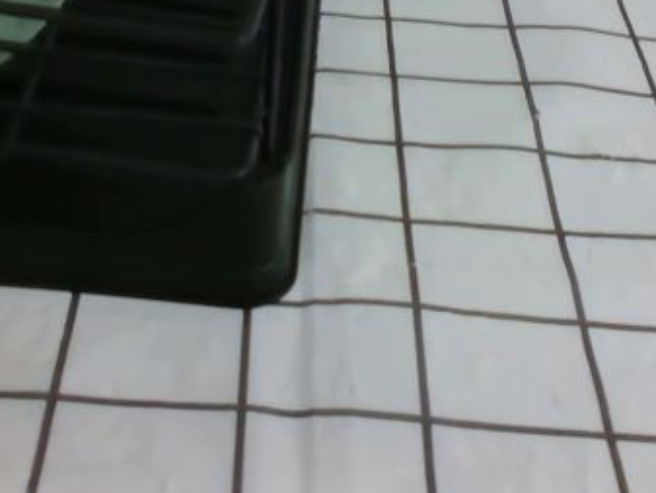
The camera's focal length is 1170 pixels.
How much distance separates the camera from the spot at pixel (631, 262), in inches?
15.8
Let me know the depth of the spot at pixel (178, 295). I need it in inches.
14.2
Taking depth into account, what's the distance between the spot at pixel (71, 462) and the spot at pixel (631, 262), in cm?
19.7
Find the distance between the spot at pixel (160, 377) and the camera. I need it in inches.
13.4
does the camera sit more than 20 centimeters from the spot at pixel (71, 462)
Yes.
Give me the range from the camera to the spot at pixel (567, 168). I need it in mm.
433
